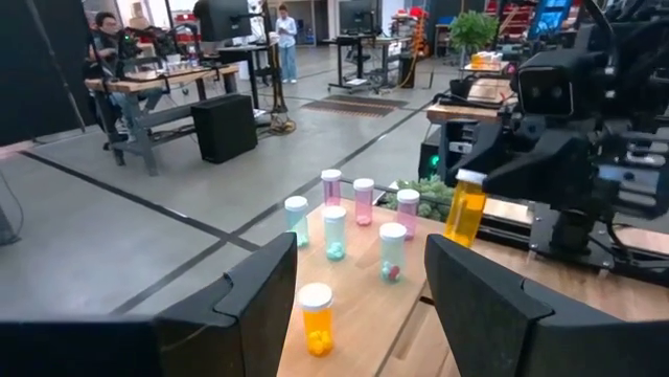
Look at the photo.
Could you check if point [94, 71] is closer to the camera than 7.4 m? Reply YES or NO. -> YES.
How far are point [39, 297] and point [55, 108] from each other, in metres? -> 3.04 m.
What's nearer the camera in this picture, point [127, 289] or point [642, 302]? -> Point [642, 302].
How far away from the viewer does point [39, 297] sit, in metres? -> 1.75 m.
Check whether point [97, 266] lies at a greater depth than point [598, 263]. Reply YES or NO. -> YES.
